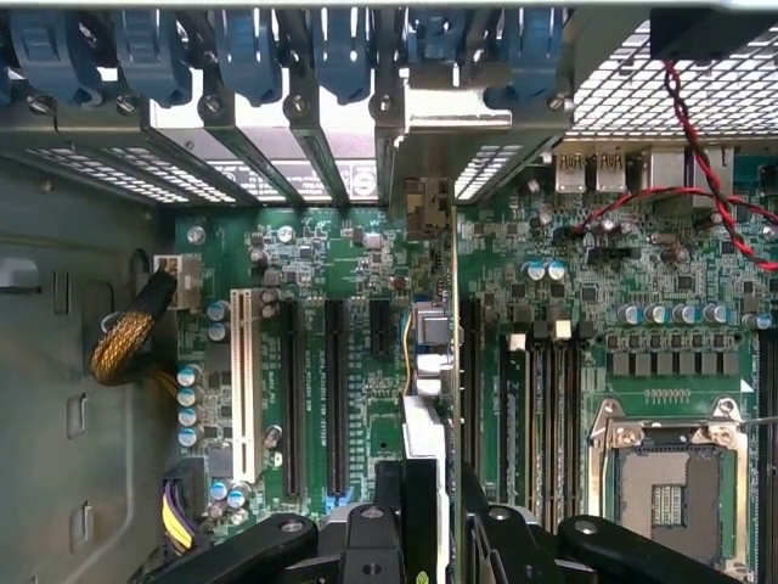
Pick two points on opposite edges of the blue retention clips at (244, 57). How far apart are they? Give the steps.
Physical size: about 1.2 cm
Endpoints: (219, 62), (276, 51)
Apparent size = sqrt((276 - 219)^2 + (62 - 51)^2) = 58 px
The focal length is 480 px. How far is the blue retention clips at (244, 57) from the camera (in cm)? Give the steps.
Distance = focal length * physical size / apparent size = 480 * 1.2 / 58 = 9.9 cm
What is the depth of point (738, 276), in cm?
22.5
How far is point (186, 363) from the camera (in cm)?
22.3
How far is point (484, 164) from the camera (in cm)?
14.7
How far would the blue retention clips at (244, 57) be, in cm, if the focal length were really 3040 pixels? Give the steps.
Distance = focal length * physical size / apparent size = 3040 * 1.2 / 58 = 62.9 cm
